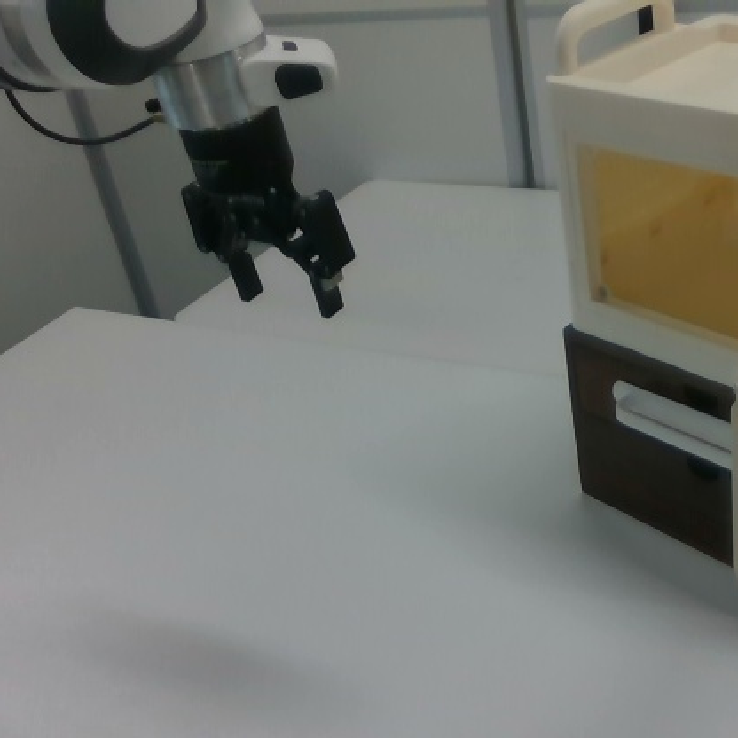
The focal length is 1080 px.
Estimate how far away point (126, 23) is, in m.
0.657
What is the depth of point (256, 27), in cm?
76.4
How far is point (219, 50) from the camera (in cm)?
74.2
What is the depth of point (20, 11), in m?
0.648
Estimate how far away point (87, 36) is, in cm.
64.7
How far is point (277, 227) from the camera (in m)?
0.835
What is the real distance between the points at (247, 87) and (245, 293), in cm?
20.3
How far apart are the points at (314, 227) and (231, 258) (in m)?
0.118
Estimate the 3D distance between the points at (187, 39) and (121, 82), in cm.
5.7
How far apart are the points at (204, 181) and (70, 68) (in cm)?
15.6
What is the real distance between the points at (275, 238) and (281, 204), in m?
0.029
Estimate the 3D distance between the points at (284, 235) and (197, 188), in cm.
9.2
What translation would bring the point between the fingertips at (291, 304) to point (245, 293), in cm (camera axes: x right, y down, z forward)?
-4.2, -1.0, 1.3
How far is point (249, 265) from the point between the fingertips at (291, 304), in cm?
5.2
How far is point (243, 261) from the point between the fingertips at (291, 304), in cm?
5.5
